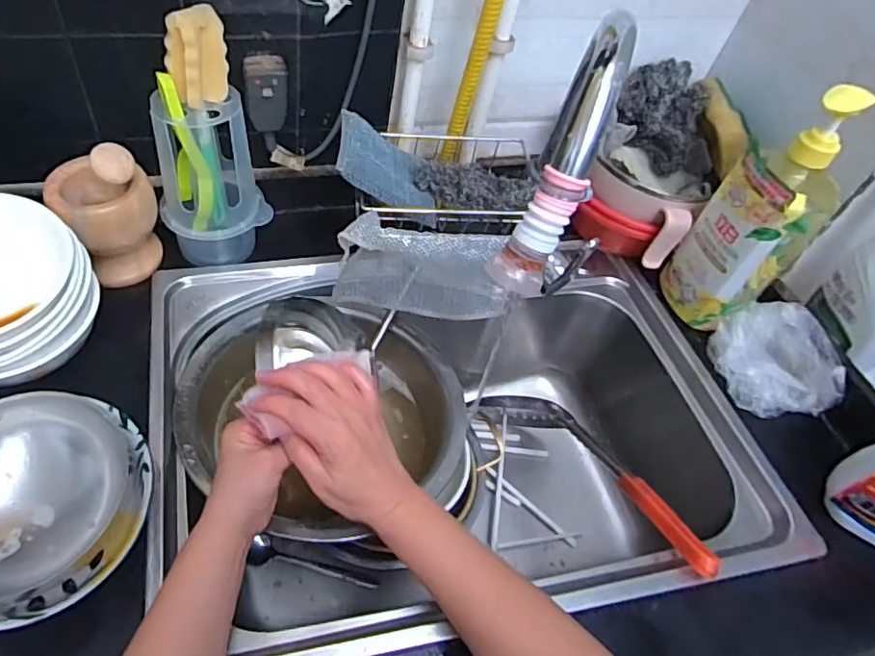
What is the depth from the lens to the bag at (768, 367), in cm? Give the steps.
Edge pixels: (709, 359), (841, 360)
Physical size across the line of sight: about 14.1 cm
Size in the image = sqrt((841 - 709)^2 + (360 - 359)^2) = 132 px
Focal length: about 570 px
Depth = focal length * physical size / size in the image = 570 * 14.1 / 132 = 60.9 cm
